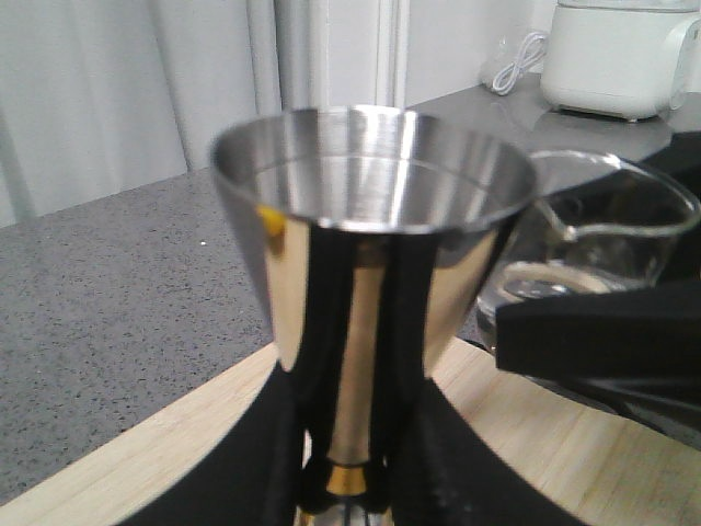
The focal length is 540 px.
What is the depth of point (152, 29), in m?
0.560
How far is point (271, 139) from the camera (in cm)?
9.8
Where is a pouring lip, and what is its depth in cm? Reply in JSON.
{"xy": [485, 221], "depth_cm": 6.2}
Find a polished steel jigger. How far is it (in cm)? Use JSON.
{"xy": [370, 214], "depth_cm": 10.7}
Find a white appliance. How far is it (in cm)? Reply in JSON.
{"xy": [619, 57], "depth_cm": 81.3}
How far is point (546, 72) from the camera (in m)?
0.911
